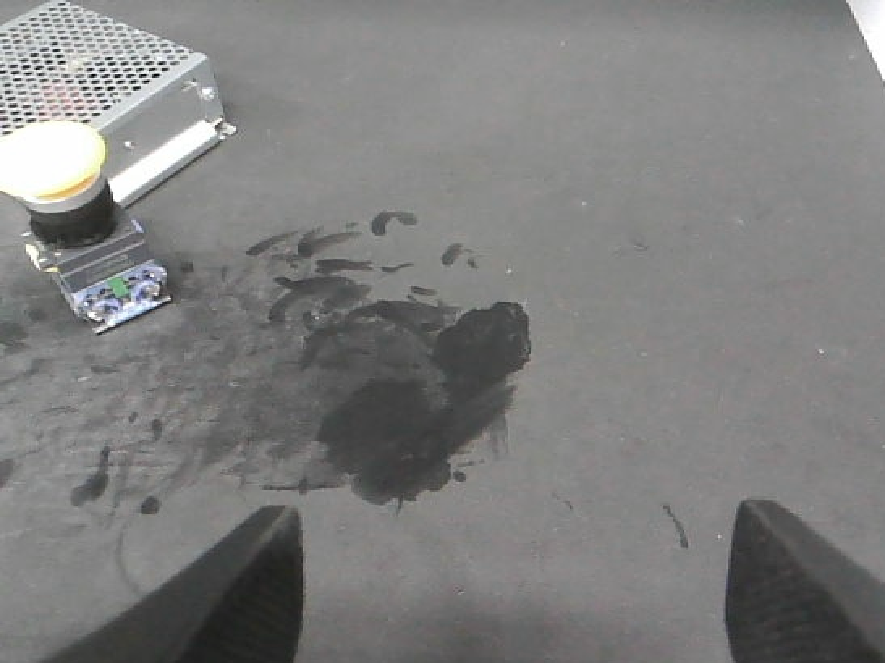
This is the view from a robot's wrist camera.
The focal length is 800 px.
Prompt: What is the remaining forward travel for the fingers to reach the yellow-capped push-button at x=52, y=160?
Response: Approximately 7.4 inches.

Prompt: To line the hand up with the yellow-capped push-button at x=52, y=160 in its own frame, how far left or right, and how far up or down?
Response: Move the gripper 6.3 inches to the left and 1.4 inches up.

